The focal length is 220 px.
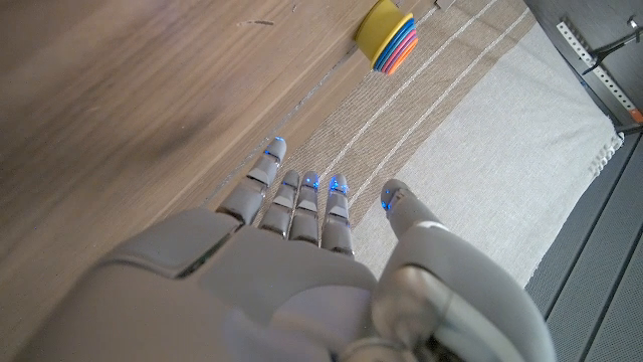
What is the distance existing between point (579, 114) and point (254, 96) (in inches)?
45.72

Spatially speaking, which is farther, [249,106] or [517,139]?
[517,139]

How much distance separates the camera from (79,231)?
0.167m

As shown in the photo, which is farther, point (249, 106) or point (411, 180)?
point (411, 180)

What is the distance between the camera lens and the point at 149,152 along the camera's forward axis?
0.164m

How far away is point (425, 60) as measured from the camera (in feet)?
2.383

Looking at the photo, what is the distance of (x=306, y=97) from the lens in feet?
1.196

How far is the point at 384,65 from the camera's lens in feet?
1.134

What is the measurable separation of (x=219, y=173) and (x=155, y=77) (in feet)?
0.610

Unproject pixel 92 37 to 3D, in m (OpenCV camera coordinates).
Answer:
(-0.094, -0.056, 0.091)

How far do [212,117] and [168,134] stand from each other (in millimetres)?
40

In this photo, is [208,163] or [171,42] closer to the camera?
[171,42]

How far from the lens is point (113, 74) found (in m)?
0.107

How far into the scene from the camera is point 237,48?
160mm

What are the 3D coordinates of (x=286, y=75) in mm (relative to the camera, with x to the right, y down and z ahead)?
(-43, -117, 252)

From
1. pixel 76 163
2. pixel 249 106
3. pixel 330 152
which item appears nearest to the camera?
pixel 76 163

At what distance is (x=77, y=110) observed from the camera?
10.5 centimetres

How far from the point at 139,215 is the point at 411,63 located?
78.1 cm

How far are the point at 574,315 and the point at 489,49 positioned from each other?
3.905 feet

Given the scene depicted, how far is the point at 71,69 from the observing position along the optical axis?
93mm

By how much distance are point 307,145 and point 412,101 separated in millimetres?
359

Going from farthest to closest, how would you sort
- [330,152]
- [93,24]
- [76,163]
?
[330,152] > [76,163] > [93,24]

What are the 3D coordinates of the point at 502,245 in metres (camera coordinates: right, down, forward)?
(0.570, 0.168, 0.722)
